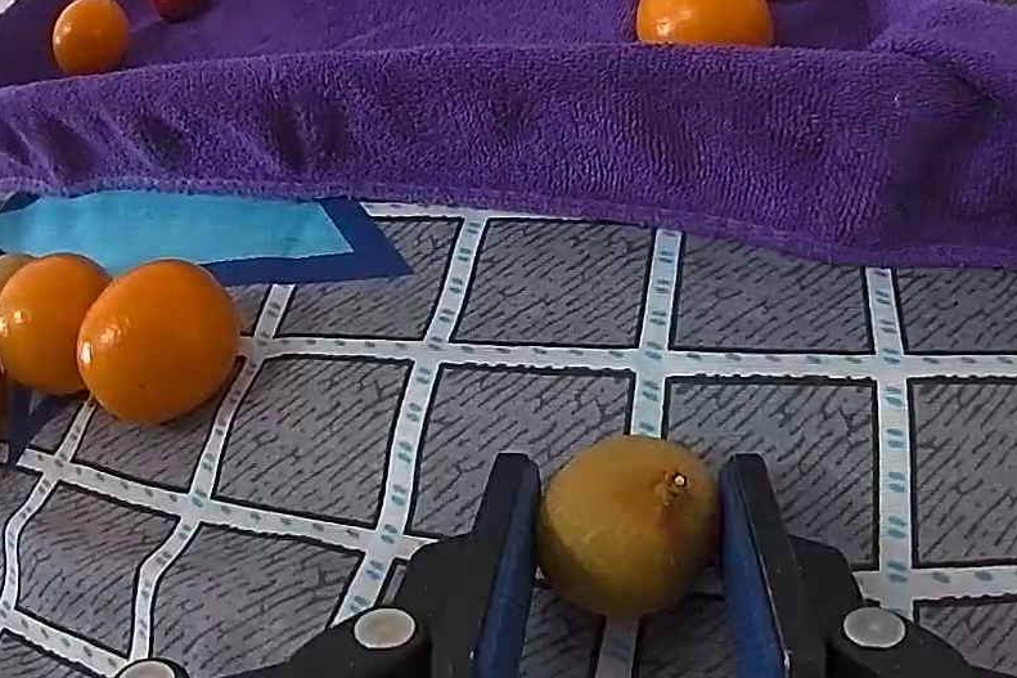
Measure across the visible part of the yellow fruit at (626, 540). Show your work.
Physical span ≈ 2.7 cm
Endpoints: (615, 619), (641, 434)
Span in pixels = √((641 − 615)² + (619 − 434)²) = 187 px
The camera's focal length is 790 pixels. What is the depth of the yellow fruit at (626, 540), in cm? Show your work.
Depth = focal length × physical span / span in pixels = 790 × 2.7 / 187 = 11.4 cm
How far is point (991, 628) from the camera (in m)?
0.103
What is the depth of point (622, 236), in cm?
16.4
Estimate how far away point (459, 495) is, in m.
0.129
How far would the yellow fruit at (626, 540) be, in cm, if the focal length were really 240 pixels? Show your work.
Depth = focal length × physical span / span in pixels = 240 × 2.7 / 187 = 3.5 cm
